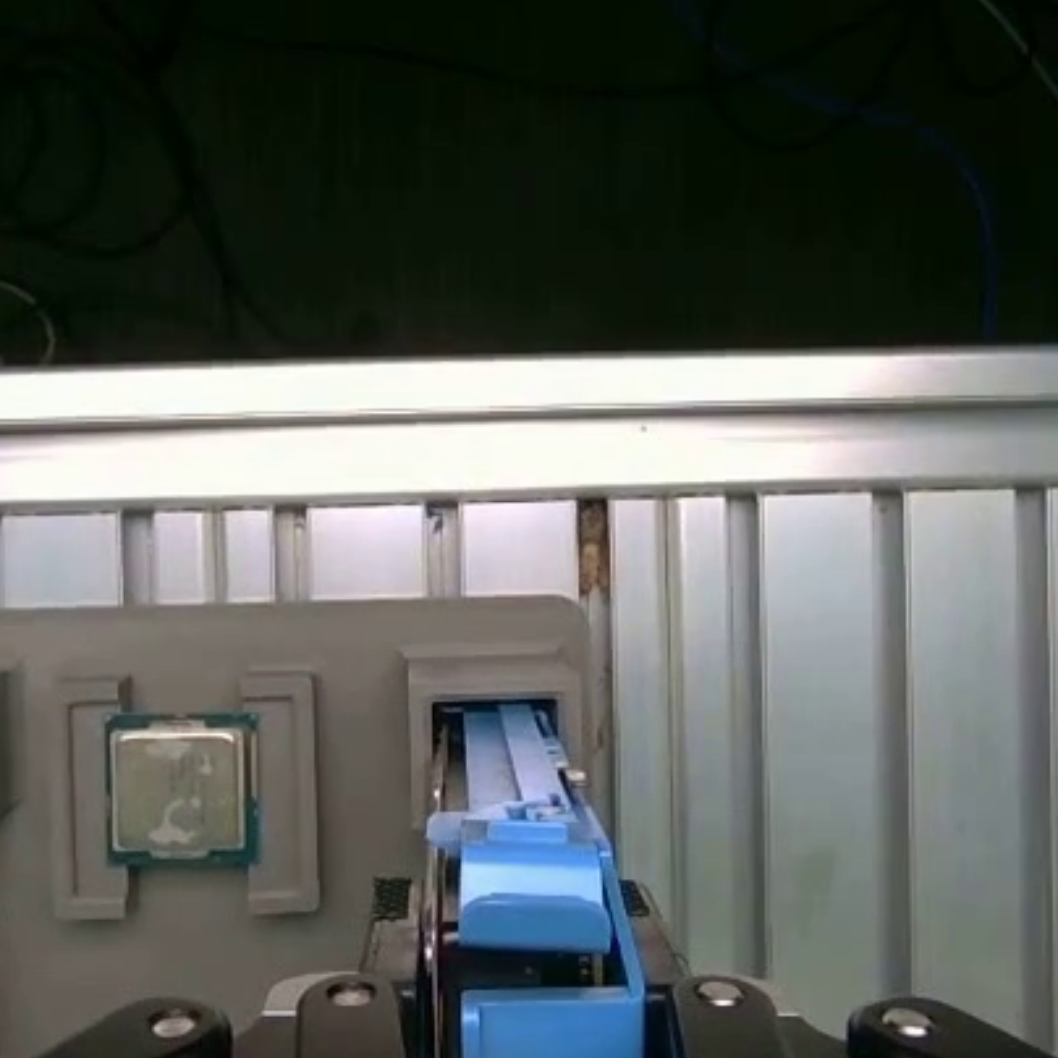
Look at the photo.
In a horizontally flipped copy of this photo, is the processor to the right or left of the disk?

right

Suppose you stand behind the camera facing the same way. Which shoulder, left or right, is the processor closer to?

left

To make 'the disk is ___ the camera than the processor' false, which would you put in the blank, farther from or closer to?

farther from

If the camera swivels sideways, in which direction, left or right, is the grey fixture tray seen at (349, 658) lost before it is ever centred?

right

